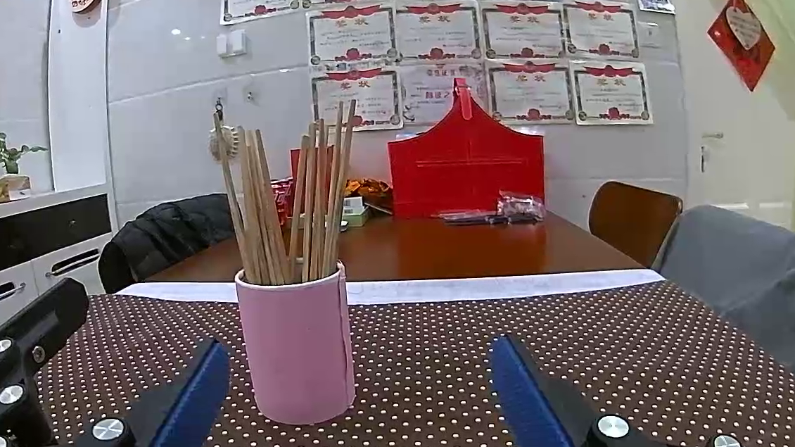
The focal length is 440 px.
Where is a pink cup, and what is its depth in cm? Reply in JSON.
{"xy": [297, 329], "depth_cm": 28.1}
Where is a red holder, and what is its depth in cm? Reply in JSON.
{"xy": [458, 167], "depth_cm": 108.7}
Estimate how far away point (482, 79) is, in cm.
122.0
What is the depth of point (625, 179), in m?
1.203
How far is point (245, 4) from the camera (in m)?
1.278
